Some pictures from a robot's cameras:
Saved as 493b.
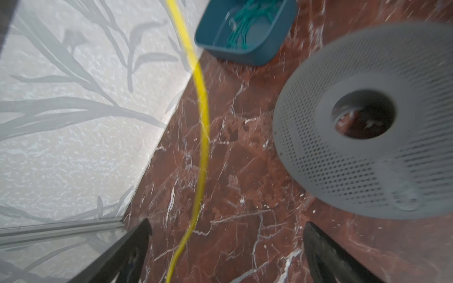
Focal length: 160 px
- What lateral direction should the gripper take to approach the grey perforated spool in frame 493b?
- right
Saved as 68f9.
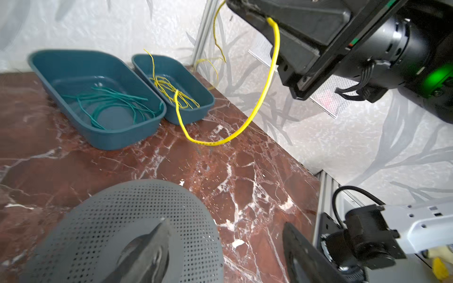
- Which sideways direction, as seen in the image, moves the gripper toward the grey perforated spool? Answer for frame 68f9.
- left
